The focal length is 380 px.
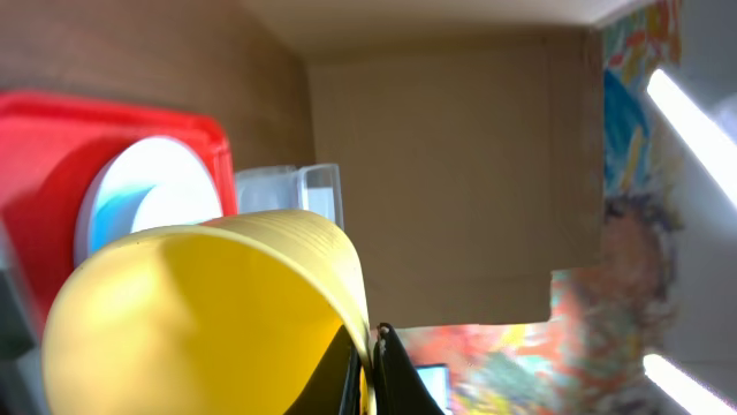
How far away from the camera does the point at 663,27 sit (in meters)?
2.188

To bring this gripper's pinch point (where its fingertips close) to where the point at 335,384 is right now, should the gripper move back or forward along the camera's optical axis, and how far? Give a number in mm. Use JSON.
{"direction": "back", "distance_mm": 32}

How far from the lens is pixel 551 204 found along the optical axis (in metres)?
1.011

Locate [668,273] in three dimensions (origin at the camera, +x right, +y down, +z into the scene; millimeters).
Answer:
(1984, 431, 2453)

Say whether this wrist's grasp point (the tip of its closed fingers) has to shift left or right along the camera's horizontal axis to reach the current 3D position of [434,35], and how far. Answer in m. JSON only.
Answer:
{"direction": "right", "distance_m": 0.148}

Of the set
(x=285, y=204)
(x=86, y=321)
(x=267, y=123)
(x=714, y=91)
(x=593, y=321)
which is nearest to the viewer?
(x=86, y=321)

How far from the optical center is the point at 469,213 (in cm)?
102.9

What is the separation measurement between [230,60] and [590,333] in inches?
113.95

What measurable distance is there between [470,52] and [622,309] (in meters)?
2.411

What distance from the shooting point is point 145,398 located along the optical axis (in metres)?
0.107

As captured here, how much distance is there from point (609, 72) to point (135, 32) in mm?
2653

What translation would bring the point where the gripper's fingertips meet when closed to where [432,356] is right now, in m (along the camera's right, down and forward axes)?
(0.460, 1.050, 2.635)

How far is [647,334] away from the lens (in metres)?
2.548

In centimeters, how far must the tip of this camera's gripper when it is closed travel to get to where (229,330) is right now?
6.3

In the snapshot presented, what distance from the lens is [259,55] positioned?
2.103ft

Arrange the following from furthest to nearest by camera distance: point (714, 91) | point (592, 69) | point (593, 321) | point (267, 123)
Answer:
point (593, 321) → point (714, 91) → point (592, 69) → point (267, 123)

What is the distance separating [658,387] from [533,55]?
2864 millimetres

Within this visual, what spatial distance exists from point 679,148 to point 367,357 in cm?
296.8

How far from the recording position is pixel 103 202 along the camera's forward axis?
0.823 feet

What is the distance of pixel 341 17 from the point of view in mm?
692

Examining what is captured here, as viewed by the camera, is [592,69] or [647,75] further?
[647,75]

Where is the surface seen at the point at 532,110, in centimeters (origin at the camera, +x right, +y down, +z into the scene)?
(42.5, -25.7, 97.0)

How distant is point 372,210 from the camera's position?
1.053 meters

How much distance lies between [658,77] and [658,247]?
1.098m

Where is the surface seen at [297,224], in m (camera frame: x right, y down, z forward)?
(-0.020, 0.004, 0.106)

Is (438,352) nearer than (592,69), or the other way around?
(592,69)

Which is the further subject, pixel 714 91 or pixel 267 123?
pixel 714 91
